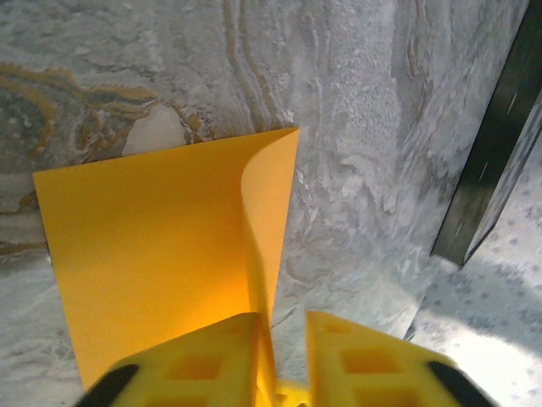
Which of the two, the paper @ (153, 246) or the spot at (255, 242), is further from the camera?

the spot at (255, 242)

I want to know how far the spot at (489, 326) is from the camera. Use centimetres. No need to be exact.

62 centimetres

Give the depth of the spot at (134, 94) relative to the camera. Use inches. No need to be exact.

3 inches

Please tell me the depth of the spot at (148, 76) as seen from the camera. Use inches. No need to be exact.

3 inches

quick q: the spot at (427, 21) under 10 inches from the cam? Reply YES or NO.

YES

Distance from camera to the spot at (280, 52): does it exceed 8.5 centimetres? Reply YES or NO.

YES

